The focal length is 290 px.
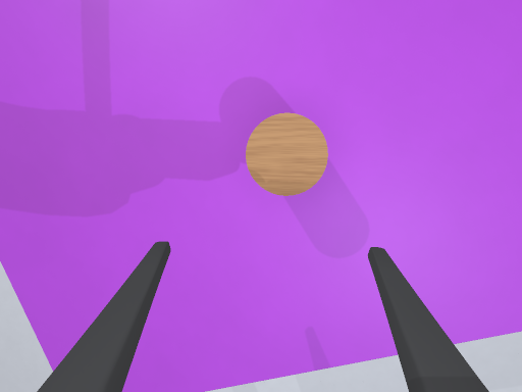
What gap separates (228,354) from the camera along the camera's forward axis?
0.278 m

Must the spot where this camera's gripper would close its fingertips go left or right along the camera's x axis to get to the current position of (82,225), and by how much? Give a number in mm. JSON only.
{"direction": "left", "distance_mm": 169}

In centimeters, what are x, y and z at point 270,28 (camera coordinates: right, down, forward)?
(0.7, -12.7, 22.0)

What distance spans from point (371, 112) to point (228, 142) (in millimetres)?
116

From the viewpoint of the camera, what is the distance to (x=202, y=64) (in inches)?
9.08

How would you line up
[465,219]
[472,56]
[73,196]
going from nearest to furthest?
[472,56], [465,219], [73,196]

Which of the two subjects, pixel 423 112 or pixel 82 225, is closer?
pixel 423 112

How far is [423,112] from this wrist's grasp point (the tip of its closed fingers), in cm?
17.5

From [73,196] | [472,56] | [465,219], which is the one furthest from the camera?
[73,196]

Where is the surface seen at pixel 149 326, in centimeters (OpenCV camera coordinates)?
(-10.9, 12.7, 28.2)

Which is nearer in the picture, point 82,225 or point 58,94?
point 58,94

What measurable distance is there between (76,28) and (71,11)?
0.013 metres

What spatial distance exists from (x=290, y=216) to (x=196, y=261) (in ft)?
0.317

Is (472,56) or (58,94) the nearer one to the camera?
(472,56)

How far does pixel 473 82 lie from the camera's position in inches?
8.31

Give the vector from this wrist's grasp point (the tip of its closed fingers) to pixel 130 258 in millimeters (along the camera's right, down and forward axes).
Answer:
(-125, 36, 147)

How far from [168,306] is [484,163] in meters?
0.295

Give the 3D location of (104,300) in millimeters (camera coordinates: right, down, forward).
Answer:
(-153, 102, 282)

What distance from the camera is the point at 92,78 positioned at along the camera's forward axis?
243 mm

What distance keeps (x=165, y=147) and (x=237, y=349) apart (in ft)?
0.651

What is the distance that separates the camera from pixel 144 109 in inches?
9.56

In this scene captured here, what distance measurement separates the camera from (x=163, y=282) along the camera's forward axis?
271 millimetres

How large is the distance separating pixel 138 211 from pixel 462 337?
0.303 metres

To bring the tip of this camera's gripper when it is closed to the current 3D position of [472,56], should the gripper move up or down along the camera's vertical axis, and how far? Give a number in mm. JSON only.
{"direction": "up", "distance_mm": 123}

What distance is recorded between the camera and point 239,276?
26.1 cm

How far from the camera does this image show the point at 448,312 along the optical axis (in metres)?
0.245

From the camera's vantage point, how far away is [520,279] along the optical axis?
0.233m
